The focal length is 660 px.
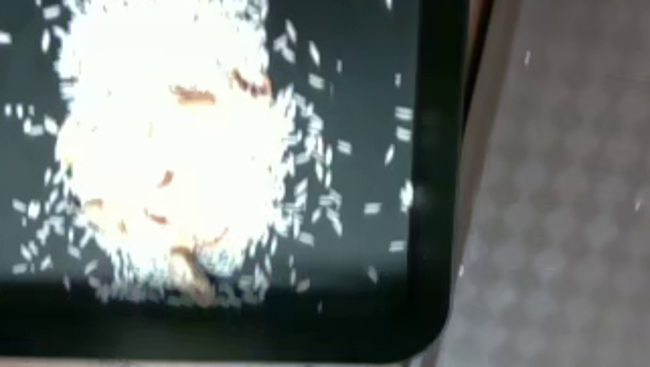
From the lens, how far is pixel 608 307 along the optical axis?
28.9cm

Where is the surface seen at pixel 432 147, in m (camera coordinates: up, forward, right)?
(0.015, 0.269, 0.043)

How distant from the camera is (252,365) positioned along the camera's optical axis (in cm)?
24.5

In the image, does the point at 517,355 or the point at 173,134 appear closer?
the point at 173,134

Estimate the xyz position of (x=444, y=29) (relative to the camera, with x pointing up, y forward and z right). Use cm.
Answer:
(5.8, 25.1, 4.5)

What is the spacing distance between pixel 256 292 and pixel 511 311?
11.0cm

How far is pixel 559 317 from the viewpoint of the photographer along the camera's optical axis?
0.947ft

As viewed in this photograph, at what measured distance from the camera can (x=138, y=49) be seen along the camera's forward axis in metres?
0.26

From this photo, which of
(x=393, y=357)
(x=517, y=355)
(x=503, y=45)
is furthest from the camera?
(x=517, y=355)

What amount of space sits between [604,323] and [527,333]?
3.4 cm

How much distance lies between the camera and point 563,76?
0.898 feet

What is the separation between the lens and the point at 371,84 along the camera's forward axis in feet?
0.89

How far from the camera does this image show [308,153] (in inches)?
10.71

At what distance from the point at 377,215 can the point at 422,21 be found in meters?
0.08

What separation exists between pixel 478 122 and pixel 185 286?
0.461 ft

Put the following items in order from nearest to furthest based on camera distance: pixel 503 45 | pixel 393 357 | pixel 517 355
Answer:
pixel 393 357 → pixel 503 45 → pixel 517 355

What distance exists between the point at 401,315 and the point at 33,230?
159 mm

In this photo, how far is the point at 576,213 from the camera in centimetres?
28.2

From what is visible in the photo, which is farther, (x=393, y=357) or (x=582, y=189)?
(x=582, y=189)

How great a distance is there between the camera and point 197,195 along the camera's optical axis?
268 millimetres

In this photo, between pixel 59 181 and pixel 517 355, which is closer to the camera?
pixel 59 181

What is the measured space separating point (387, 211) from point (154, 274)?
10.2cm

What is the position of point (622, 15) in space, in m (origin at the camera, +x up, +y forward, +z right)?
(0.068, 0.271, 0.121)
